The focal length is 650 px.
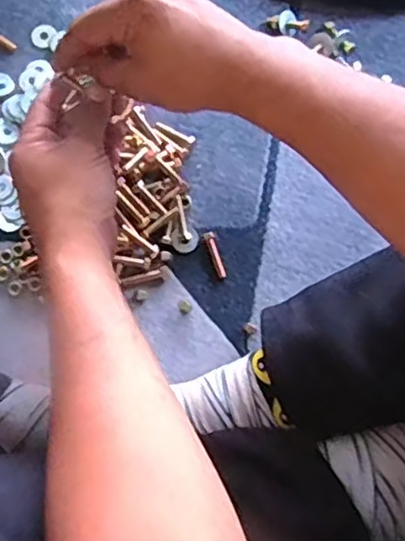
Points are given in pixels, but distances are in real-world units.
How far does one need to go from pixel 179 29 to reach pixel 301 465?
29.6 centimetres

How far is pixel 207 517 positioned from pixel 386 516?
193 millimetres

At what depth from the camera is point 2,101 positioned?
1.922ft

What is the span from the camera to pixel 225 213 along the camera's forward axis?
58.9cm

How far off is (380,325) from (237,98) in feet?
0.585

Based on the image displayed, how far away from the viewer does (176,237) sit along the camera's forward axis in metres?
0.575

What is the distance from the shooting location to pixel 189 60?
407 millimetres

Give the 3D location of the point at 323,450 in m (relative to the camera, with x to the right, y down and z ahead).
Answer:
(0.082, 0.123, 0.474)

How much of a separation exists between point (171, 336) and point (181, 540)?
0.263 meters

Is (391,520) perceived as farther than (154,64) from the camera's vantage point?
Yes

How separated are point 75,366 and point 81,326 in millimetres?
26

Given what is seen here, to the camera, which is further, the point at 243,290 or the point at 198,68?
the point at 243,290

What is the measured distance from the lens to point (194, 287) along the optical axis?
0.573 metres

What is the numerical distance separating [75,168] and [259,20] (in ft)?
0.988

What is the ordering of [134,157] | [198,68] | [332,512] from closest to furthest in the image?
[198,68]
[332,512]
[134,157]

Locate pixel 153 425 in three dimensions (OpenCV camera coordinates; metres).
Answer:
(-0.027, 0.080, 0.346)

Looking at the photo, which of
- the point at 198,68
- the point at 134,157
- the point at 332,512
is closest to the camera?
the point at 198,68

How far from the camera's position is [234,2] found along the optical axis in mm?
631

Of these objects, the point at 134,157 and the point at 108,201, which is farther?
the point at 134,157

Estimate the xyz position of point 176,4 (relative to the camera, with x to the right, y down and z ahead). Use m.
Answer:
(-0.016, -0.169, 0.404)

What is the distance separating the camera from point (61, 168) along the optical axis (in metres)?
0.427

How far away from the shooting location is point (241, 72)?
40.3cm

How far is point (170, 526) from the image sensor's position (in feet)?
1.024
